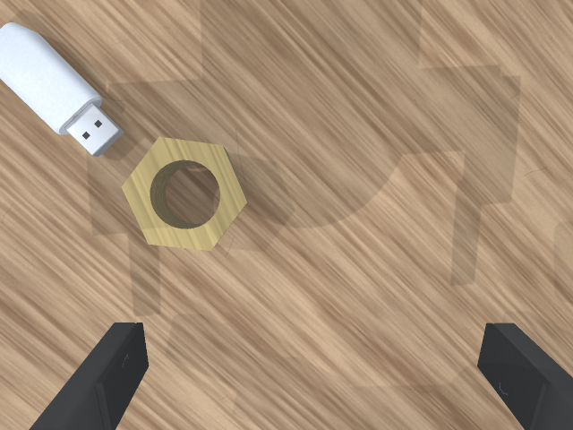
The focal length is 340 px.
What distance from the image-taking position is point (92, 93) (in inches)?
4.16

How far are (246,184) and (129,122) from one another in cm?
4.5

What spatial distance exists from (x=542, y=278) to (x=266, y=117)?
0.400 feet

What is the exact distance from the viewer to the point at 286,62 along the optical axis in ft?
0.383

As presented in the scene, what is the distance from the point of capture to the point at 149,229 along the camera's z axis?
100 mm

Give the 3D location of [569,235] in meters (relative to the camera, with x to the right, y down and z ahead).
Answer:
(0.110, 0.008, 0.130)

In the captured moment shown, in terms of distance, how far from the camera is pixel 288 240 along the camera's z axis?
0.397 ft

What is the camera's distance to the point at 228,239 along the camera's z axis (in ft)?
0.391

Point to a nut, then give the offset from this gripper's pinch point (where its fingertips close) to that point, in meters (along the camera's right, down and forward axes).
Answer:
(154, 199), offset (-0.049, -0.046, -0.003)

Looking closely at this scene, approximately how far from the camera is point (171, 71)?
11.4 centimetres

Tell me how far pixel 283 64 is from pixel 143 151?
0.057m

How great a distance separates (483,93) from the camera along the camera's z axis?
4.86 inches

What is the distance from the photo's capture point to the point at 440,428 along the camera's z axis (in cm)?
13.1

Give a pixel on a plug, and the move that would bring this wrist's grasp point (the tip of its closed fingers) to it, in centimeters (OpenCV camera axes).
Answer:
[54,89], offset (-8.0, -8.0, -0.3)

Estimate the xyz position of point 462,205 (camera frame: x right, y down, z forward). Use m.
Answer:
(0.066, -0.004, 0.126)

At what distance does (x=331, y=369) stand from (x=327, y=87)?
0.103m
